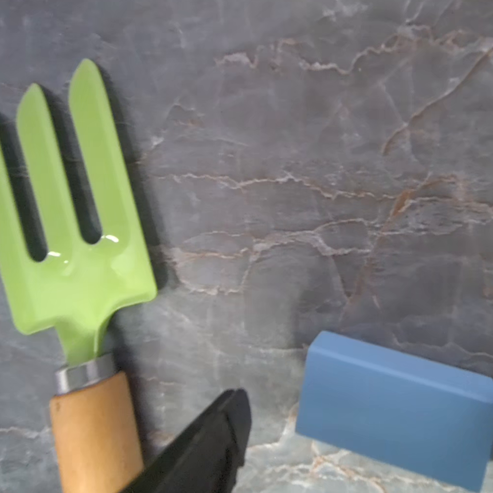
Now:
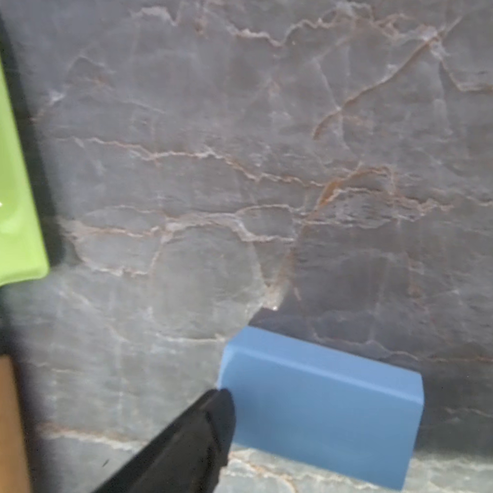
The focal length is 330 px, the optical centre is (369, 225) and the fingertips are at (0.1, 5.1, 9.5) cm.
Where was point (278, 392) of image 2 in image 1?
[351, 394]
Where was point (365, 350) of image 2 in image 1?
[445, 353]
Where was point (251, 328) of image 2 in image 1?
[327, 333]
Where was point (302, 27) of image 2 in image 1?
[367, 54]
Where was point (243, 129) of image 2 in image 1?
[318, 152]
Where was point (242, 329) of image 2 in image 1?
[319, 335]
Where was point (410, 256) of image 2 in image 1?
[484, 258]
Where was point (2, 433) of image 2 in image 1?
[125, 440]
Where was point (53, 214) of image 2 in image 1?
[157, 243]
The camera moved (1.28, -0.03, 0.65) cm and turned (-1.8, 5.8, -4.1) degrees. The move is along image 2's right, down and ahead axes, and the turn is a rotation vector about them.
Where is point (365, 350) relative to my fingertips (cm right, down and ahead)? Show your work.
Match in image 1: (445, 353)
Lens distortion: small
Corrected for the turn = (445, 353) rotated by (1.8, -5.8, 4.1) degrees = (401, 343)
Disparity in x = 401 - 365 = 36 px
Pixels from centre = 401 - 369 = 32 px
Depth = (focal length * move right - pixels from centre * move ahead) / disparity = (330 * 1.28 - 32 * 0.65) / 36 = (422.4 - 20.8) / 36 = 401.6 / 36 = 11.2 cm
Right of the camera ~ -0.1 cm
Down from the camera ~ 3.9 cm
From the fingertips = (right, down, depth) - fingertips = (-0.1, 3.9, 11.2) - (0.1, 5.1, 9.5) = (-0.2, -1.2, 1.7) cm
If I closed now, would that point be between the fingertips? no
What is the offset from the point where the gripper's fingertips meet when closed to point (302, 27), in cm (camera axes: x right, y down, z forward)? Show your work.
Match in image 1: (367, 54)
Lens distortion: small
Corrected for the turn = (367, 54) rotated by (1.8, -5.8, 4.1) degrees = (346, 39)
Disparity in x = 346 - 302 = 44 px
Pixels from centre = 346 - 369 = -23 px
Depth = (focal length * move right - pixels from centre * move ahead) / disparity = (330 * 1.28 - (-23) * 0.65) / 44 = (422.4 - (-14.95)) / 44 = 437.35 / 44 = 9.9 cm
Right of the camera ~ -2.0 cm
Down from the camera ~ -5.6 cm
From the fingertips = (right, down, depth) - fingertips = (-2.0, -5.6, 9.9) - (0.1, 5.1, 9.5) = (-2.1, -10.7, 0.4) cm
If I closed now, would that point be between the fingertips? no
